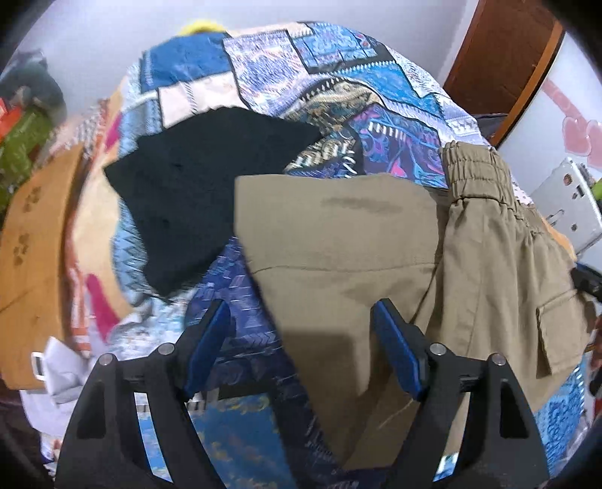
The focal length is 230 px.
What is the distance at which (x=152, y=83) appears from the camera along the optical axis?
31.6 centimetres

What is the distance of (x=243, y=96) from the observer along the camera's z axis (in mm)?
383

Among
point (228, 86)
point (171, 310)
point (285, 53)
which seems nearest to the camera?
point (171, 310)

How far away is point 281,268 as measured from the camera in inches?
4.97

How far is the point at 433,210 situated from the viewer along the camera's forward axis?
0.445 feet

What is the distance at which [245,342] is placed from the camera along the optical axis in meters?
0.136

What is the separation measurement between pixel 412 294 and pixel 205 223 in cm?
20.1

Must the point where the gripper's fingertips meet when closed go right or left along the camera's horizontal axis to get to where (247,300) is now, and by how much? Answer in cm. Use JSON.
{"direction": "left", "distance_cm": 3.8}

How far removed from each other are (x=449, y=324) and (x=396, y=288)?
0.119 feet

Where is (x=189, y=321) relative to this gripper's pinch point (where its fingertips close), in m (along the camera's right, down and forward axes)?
(-0.092, 0.030, 0.036)

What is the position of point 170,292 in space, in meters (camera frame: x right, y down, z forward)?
(-0.134, 0.050, 0.204)

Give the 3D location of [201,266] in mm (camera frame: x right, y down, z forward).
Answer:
(-96, 23, 207)

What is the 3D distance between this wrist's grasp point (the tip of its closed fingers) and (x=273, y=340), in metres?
0.033

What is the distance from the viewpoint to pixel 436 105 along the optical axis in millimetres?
384

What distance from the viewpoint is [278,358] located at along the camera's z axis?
13.0 cm

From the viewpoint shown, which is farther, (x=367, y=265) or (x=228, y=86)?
(x=228, y=86)

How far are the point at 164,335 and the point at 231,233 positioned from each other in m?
0.117

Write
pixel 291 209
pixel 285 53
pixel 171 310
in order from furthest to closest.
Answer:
pixel 285 53 > pixel 171 310 > pixel 291 209

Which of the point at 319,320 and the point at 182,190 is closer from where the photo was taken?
the point at 319,320

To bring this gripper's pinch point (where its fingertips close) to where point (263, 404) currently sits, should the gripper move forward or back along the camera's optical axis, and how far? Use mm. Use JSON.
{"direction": "back", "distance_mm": 21}

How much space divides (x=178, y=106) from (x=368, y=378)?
0.473 meters

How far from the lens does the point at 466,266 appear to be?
10.8cm

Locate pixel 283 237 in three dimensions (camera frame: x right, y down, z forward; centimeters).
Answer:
(-1.1, -0.3, 13.0)

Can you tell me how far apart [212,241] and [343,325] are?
0.156m

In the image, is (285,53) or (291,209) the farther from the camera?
(285,53)

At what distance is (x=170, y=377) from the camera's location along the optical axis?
0.055 meters

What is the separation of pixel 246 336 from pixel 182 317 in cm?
7.5
